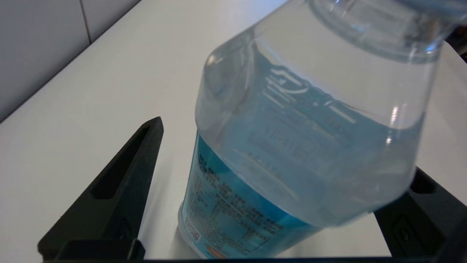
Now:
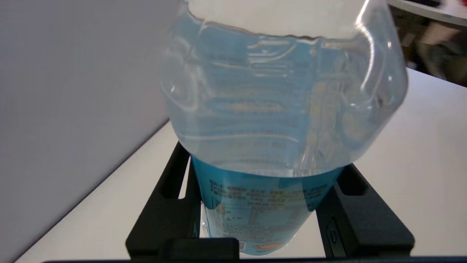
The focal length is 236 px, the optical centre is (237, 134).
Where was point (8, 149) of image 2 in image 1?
out of view
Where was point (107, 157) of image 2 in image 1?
out of view
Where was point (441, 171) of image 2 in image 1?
[441, 116]
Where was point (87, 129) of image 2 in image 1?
out of view
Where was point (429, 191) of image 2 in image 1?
[446, 144]
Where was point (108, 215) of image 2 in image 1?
out of view
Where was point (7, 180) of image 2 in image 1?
out of view
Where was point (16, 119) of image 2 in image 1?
out of view
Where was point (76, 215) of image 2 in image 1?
out of view
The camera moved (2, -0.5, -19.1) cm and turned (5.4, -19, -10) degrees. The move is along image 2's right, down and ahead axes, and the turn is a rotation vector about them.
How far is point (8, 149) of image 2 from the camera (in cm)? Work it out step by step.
In image 1: out of view, so can't triangulate
Depth ≈ 20.7 cm
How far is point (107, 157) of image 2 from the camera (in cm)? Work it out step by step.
In image 1: out of view, so can't triangulate
Depth ≈ 32.4 cm
